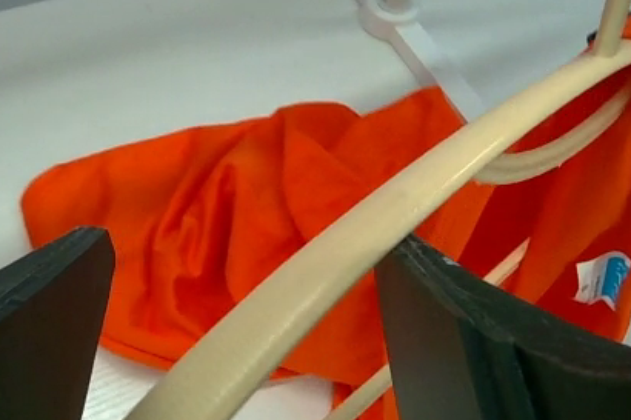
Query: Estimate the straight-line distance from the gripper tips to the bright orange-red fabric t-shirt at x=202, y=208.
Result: 28 cm
